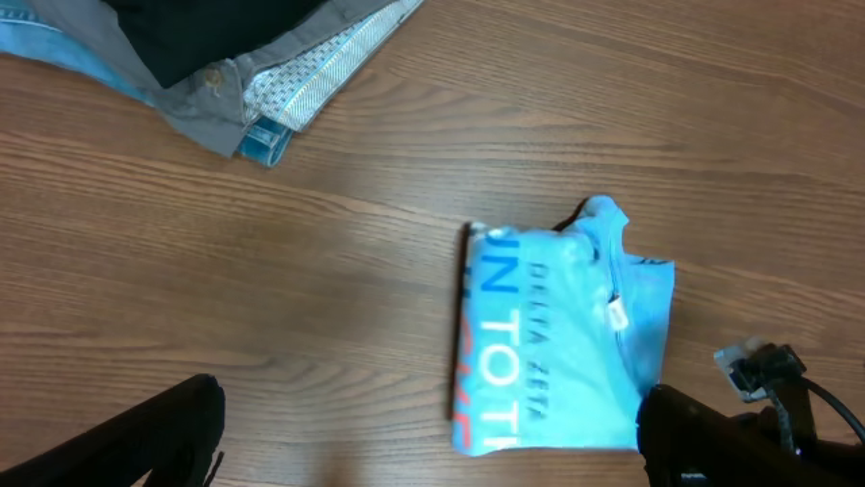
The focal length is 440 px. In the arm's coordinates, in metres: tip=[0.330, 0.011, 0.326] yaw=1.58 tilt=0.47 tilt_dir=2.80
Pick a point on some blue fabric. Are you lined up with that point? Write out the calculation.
Blue fabric: pixel (31, 39)
Where the gripper would land: (372, 273)
Offset right in the picture ≈ -0.265 m
Offset up in the picture ≈ 0.185 m
Picture right, in the arm's axes = (cos(yaw), sin(yaw)) = (cos(1.58), sin(1.58)) = (-0.009, 1.000)
Picture up, in the arm's axes = (-sin(yaw), cos(yaw)) = (-1.000, -0.009)
Move = offset right × picture right + offset up × picture up = -0.265 × (-0.009, 1.000) + 0.185 × (-1.000, -0.009) = (-0.183, -0.267) m
Target = tip + move = (0.330, 0.011) + (-0.183, -0.267) = (0.147, -0.256) m
Distance to move = √((-0.183)² + (-0.267)²) = 0.324 m
Lined up (within 0.02 m)? 0.324 ≥ 0.02, so no
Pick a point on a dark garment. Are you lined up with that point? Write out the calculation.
Dark garment: pixel (187, 34)
Where the gripper would land: (372, 273)
Offset right in the picture ≈ -0.125 m
Offset up in the picture ≈ 0.165 m
Picture right, in the arm's axes = (cos(yaw), sin(yaw)) = (cos(1.58), sin(1.58)) = (-0.009, 1.000)
Picture up, in the arm's axes = (-sin(yaw), cos(yaw)) = (-1.000, -0.009)
Move = offset right × picture right + offset up × picture up = -0.125 × (-0.009, 1.000) + 0.165 × (-1.000, -0.009) = (-0.164, -0.126) m
Target = tip + move = (0.330, 0.011) + (-0.164, -0.126) = (0.166, -0.115) m
Distance to move = √((-0.164)² + (-0.126)²) = 0.207 m
Lined up (within 0.02 m)? 0.207 ≥ 0.02, so no
